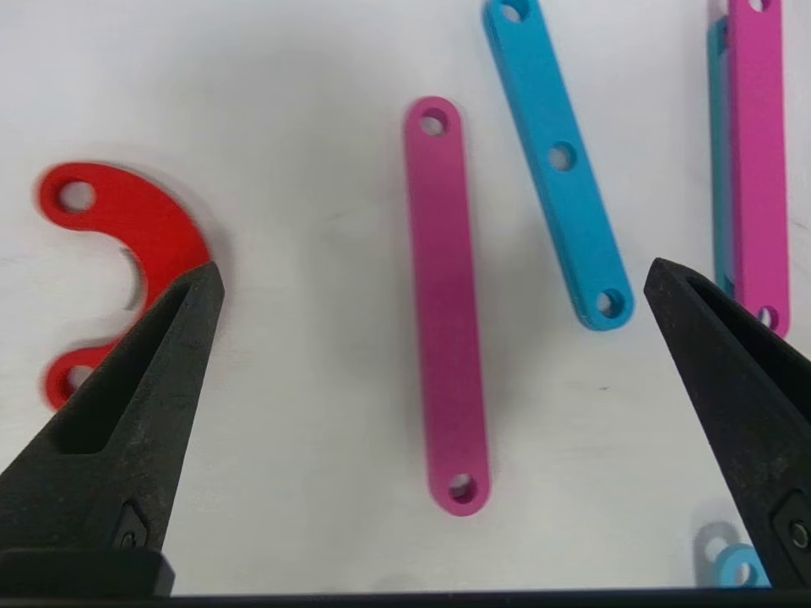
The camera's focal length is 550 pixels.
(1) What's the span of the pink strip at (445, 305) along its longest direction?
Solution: 0.13 m
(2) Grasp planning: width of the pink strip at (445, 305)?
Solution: 0.02 m
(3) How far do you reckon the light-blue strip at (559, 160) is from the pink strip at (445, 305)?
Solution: 0.06 m
